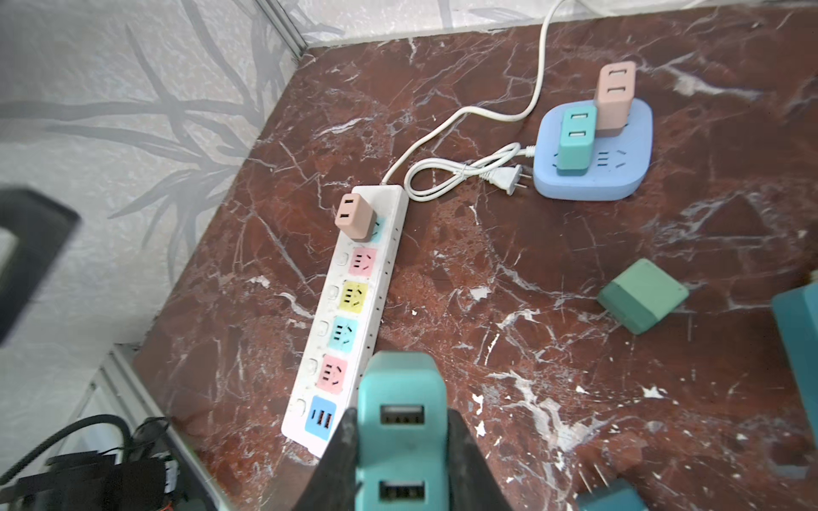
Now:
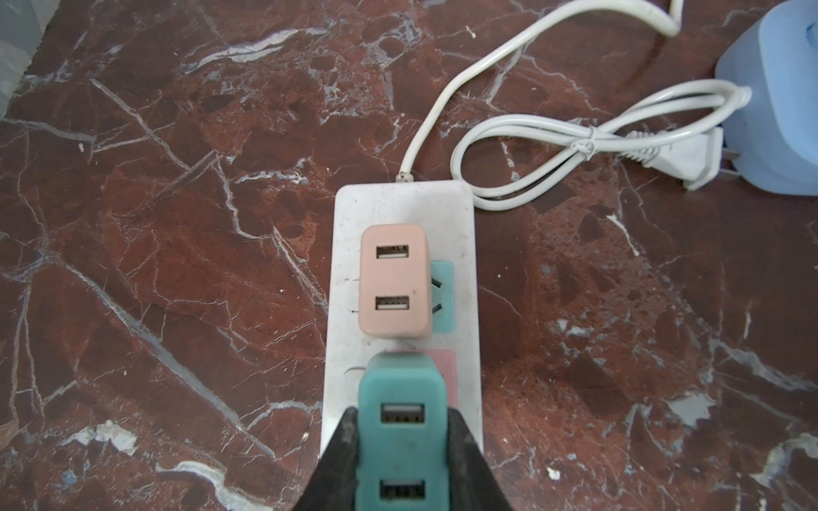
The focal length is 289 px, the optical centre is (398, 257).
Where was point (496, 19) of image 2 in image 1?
[447, 111]
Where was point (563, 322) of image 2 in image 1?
[436, 251]
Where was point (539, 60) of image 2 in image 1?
[461, 131]
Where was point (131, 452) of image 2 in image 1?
[266, 287]
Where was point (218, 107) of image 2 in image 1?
[323, 153]
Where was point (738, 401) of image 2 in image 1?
[501, 292]
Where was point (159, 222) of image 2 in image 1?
[292, 201]
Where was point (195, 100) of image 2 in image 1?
[315, 150]
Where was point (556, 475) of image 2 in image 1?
[415, 313]
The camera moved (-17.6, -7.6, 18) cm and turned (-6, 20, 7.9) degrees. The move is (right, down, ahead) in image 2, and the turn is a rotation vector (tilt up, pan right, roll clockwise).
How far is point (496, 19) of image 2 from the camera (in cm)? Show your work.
Match in image 1: (447, 111)
Lens distortion: small, but non-square pixels can throw off triangulation
Estimated depth: about 21.4 cm
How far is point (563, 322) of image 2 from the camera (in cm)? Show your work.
Match in image 1: (436, 251)
Lens distortion: small
Corrected for the turn = (436, 251) rotated by (6, -20, -7.9) degrees = (331, 222)
Parallax in x = 331 - 563 = -232 px
Pixels from centre = 331 - 398 = -67 px
Depth = (focal length * move right - pixels from centre * move ahead) / parallax = (289 * (-17.6) - (-67) * 18) / (-232) = (-5086.4 - (-1206)) / (-232) = -3880.4 / (-232) = 16.7 cm
